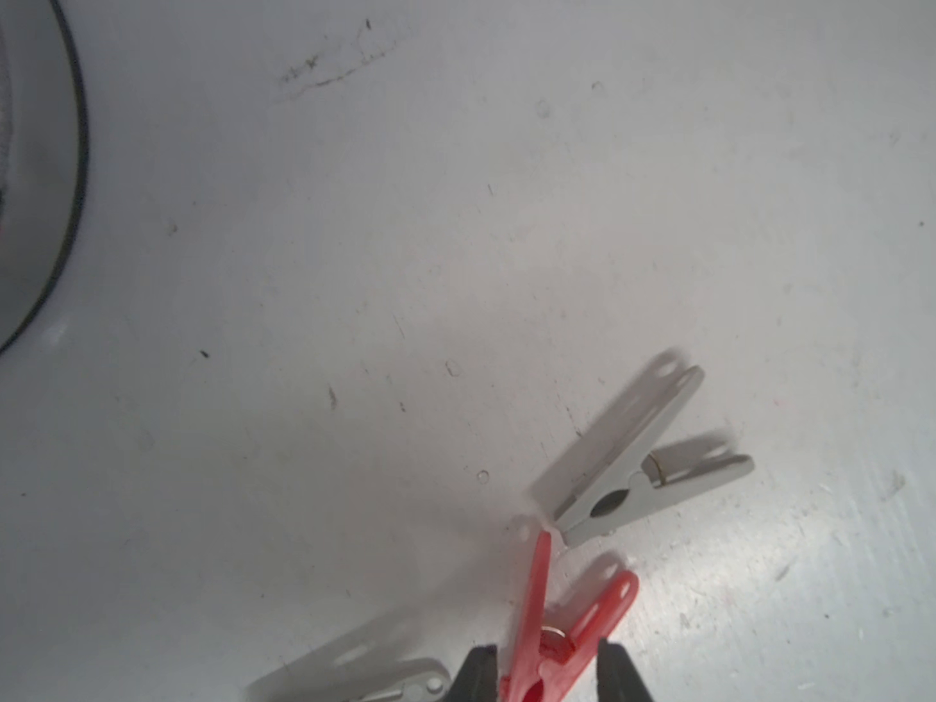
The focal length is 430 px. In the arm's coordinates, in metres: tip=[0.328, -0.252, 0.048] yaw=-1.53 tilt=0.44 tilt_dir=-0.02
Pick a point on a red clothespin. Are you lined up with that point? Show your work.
Red clothespin: at (551, 658)
Where the gripper would land: (511, 577)
Error right in the picture ≈ 0.011 m
Error up in the picture ≈ -0.020 m
Picture right, in the arm's axes = (cos(yaw), sin(yaw)) = (cos(-1.53), sin(-1.53)) = (0.041, -0.999)
Picture up, in the arm's axes = (-sin(yaw), cos(yaw)) = (0.999, 0.041)
Move = error right × picture right + error up × picture up = 0.011 × (0.041, -0.999) + (-0.020) × (0.999, 0.041) = (-0.020, -0.012) m
New position = tip + move = (0.328, -0.252) + (-0.020, -0.012) = (0.308, -0.264) m
Length of the move = √((-0.020)² + (-0.012)²) = 0.023 m
Lined up (within 0.02 m)? 0.023 ≥ 0.02, so no
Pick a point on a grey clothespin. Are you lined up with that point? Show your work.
Grey clothespin: at (638, 479)
Where the gripper would land: (511, 577)
Error right in the picture ≈ 0.038 m
Error up in the picture ≈ 0.027 m
Picture right, in the arm's axes = (cos(yaw), sin(yaw)) = (cos(-1.53), sin(-1.53)) = (0.041, -0.999)
Picture up, in the arm's axes = (-sin(yaw), cos(yaw)) = (0.999, 0.041)
Move = error right × picture right + error up × picture up = 0.038 × (0.041, -0.999) + 0.027 × (0.999, 0.041) = (0.029, -0.037) m
New position = tip + move = (0.328, -0.252) + (0.029, -0.037) = (0.357, -0.289) m
Length of the move = √(0.029² + (-0.037)²) = 0.047 m
Lined up (within 0.02 m)? 0.047 ≥ 0.02, so no
